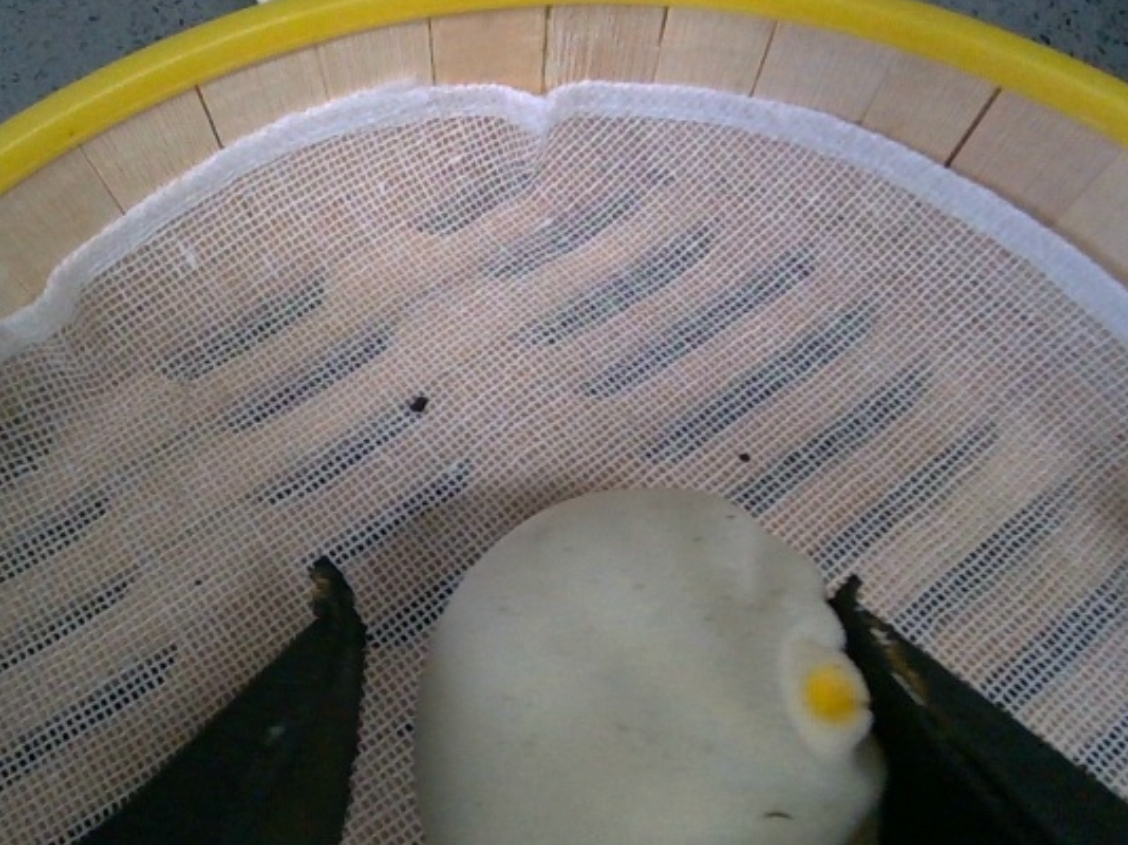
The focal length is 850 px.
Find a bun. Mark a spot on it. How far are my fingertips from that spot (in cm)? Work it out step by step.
Where the fingertips would meet: at (579, 630), depth ≈ 10.2 cm
Bun: at (647, 734), depth ≈ 7.4 cm
Ahead = object depth - fingertip depth = 7.4 - 10.2 = -2.8 cm
Right of the fingertips ≈ 0.4 cm
Down from the fingertips ≈ 0.3 cm
Total distance = √(ahead² + right² + down²) = √((-2.8)² + 0.4² + 0.3²) = 2.8 cm
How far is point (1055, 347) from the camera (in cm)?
12.8
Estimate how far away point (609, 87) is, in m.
0.134
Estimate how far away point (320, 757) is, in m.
0.077
